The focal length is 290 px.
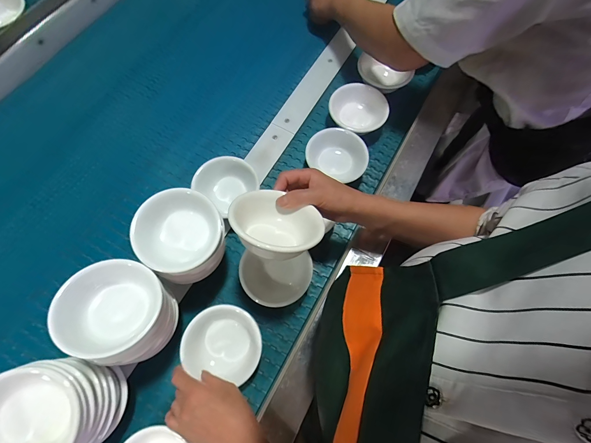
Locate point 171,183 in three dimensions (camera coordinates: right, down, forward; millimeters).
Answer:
(-231, -72, 540)

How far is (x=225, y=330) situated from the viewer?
0.445m

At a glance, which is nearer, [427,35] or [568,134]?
[427,35]

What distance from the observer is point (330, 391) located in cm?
29.9

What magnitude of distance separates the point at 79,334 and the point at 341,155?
18.37 inches

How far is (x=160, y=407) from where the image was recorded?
1.377 ft

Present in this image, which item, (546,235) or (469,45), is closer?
(546,235)

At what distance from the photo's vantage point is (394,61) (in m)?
0.488

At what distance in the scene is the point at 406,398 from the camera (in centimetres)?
19.7

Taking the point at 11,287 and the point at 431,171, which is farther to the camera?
the point at 431,171

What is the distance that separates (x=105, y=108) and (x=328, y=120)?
0.451 meters

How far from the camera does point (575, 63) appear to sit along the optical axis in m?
0.410

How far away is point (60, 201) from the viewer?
52.3cm

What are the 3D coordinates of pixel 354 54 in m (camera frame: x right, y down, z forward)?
(0.129, -0.364, 0.632)

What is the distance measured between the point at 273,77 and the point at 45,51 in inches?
18.53

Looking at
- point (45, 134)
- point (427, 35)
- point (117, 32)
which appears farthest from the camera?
point (117, 32)

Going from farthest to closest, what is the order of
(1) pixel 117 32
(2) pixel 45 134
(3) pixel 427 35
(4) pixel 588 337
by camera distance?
1. (1) pixel 117 32
2. (2) pixel 45 134
3. (3) pixel 427 35
4. (4) pixel 588 337

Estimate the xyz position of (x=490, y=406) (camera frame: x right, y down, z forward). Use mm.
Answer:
(109, 104, 163)

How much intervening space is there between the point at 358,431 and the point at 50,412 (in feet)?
1.135

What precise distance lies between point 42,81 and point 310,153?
578 millimetres

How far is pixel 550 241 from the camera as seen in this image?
18.6 cm

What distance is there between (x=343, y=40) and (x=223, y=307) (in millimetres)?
593

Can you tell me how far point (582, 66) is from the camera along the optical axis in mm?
410
